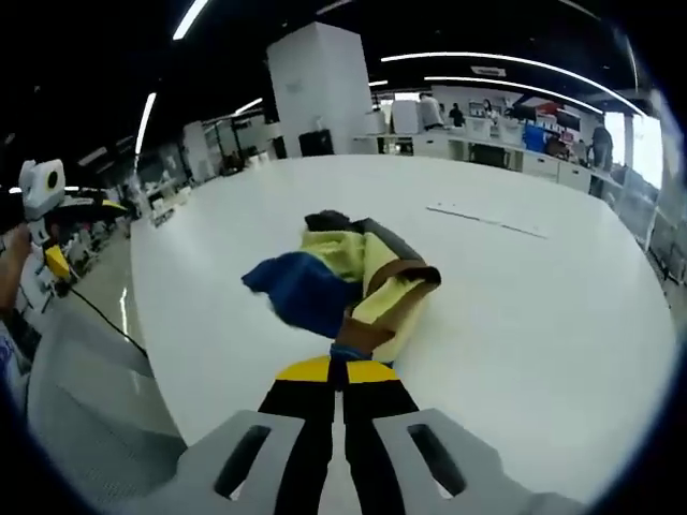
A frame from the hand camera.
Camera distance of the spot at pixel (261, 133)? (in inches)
About 231.3 inches.
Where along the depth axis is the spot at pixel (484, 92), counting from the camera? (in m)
About 4.258 metres.
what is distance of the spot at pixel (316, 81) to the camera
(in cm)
About 225.8 centimetres.
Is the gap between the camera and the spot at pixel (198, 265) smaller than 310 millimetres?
No.
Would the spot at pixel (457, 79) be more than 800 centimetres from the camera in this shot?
No.
